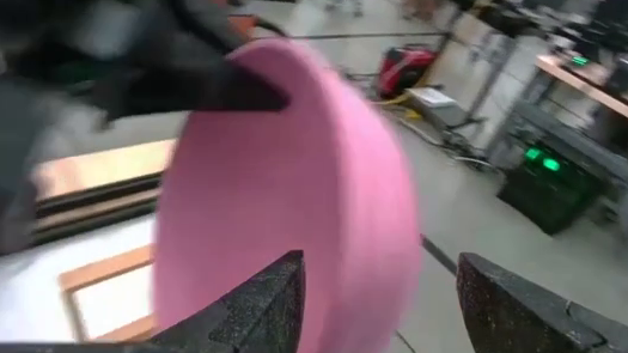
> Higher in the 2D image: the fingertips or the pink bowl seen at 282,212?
In the 2D image, the pink bowl seen at 282,212 appears higher than the fingertips.
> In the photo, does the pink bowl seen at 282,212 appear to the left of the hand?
Yes
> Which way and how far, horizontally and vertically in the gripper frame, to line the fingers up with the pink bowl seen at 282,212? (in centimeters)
The alignment correction needed for the pink bowl seen at 282,212 in the end effector's frame is 4.7 centimeters to the left and 2.5 centimeters down.
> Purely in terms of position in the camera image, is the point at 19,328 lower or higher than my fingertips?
The point at 19,328 is lower in the camera image.
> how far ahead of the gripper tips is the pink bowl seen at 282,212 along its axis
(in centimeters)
The approach-axis offset between the TCP and the pink bowl seen at 282,212 is 10.3 centimeters.
